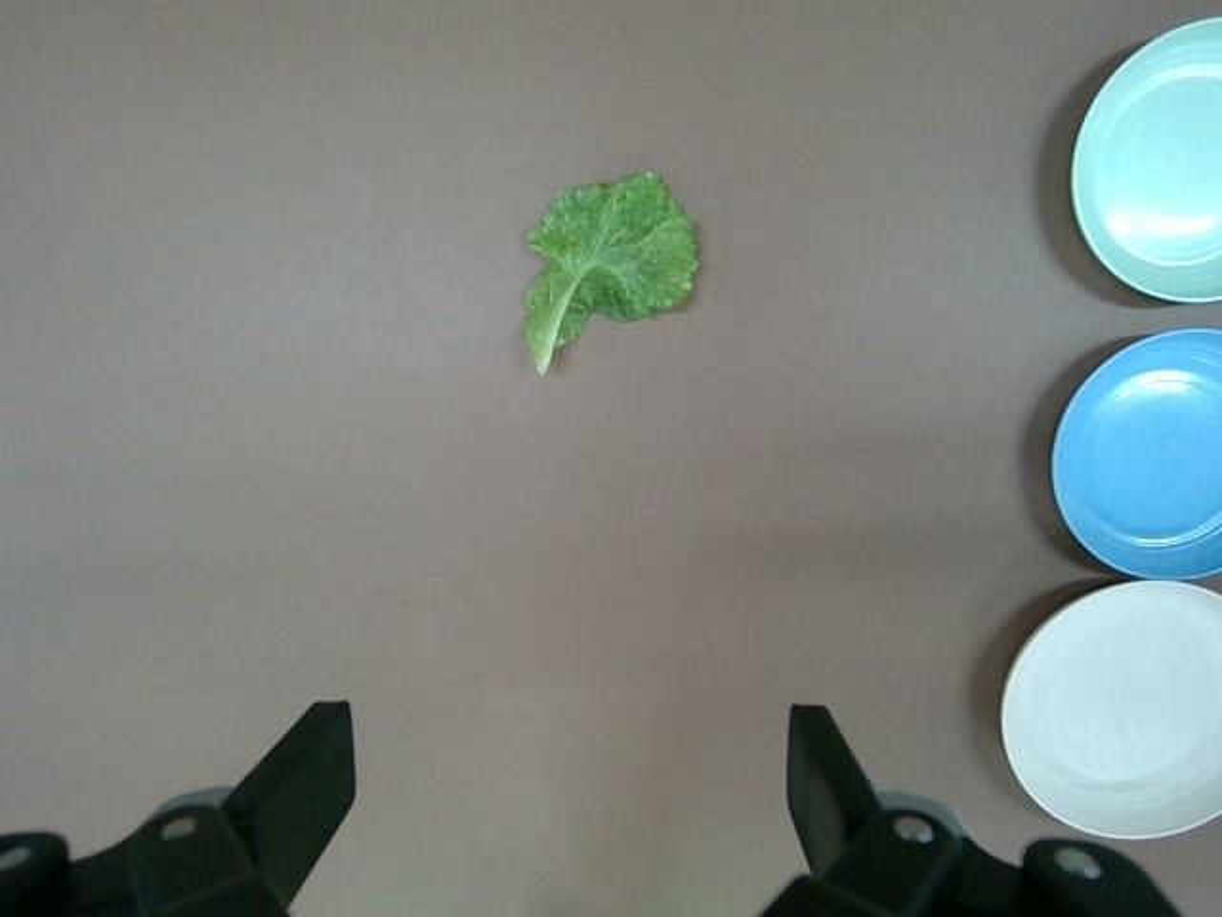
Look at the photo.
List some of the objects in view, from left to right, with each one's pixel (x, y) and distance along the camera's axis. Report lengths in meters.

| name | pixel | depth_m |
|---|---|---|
| green lettuce leaf | [625, 249] | 0.574 |
| white plate | [1112, 709] | 0.617 |
| blue plate | [1137, 451] | 0.588 |
| blue plate | [1146, 165] | 0.553 |

